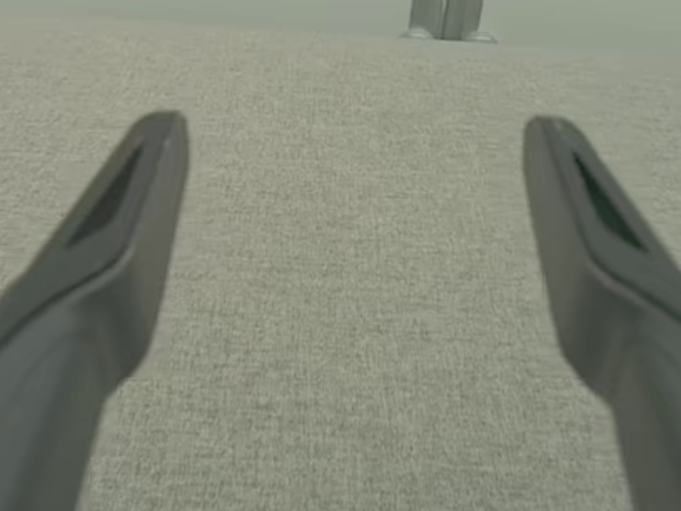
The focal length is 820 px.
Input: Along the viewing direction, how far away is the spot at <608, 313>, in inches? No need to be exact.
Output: It's about 3 inches away.
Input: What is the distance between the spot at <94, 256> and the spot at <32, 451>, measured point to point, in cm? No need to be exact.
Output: It's about 2 centimeters.
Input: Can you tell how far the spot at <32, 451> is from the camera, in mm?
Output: Looks like 71 millimeters.
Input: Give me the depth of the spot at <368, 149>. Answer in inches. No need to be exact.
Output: Close to 15 inches.
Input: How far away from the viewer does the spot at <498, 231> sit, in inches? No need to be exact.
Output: That's 13 inches.
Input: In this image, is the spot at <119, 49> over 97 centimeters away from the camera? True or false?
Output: False.
